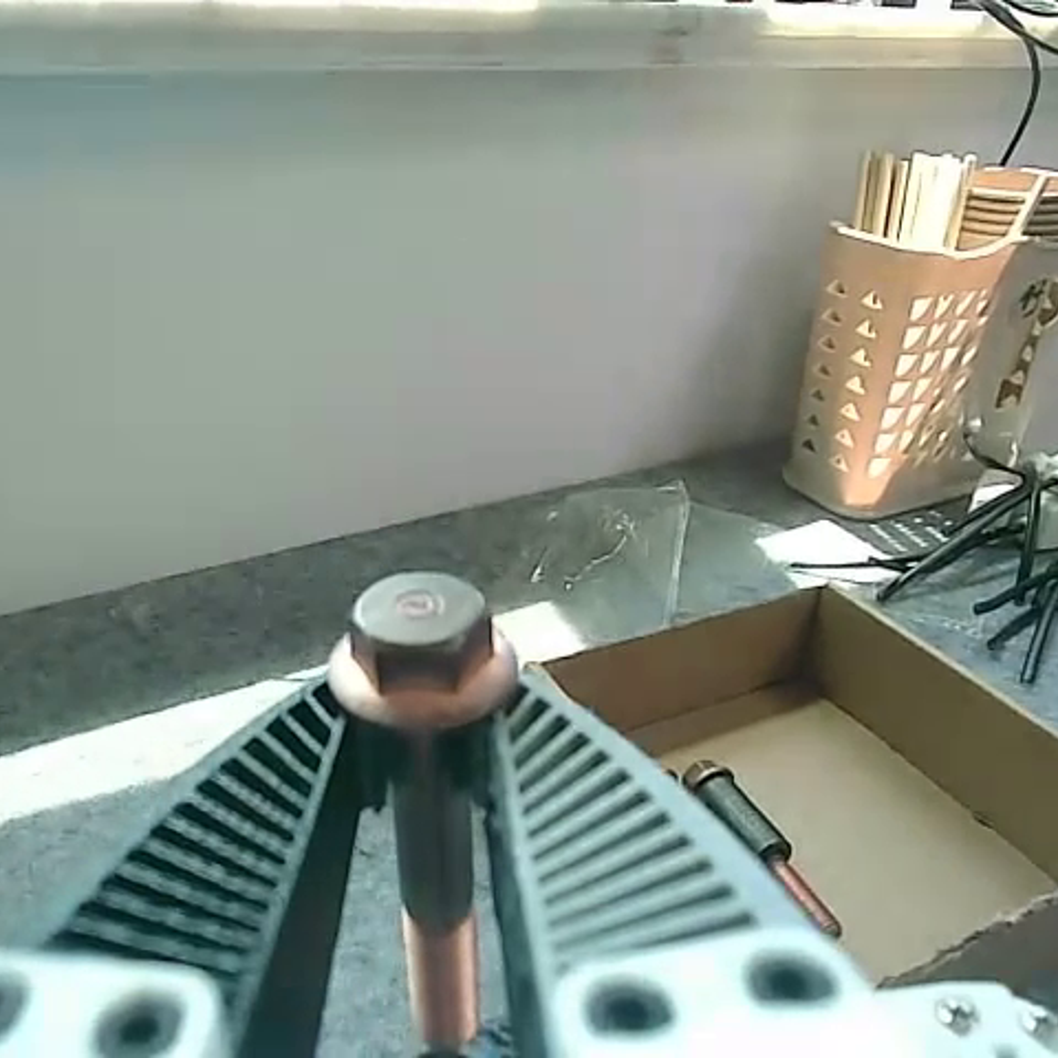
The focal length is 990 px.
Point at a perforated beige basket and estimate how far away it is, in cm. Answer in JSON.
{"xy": [929, 336], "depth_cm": 53.4}
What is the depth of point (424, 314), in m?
0.517
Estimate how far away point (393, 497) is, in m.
0.558
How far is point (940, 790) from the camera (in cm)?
38.2
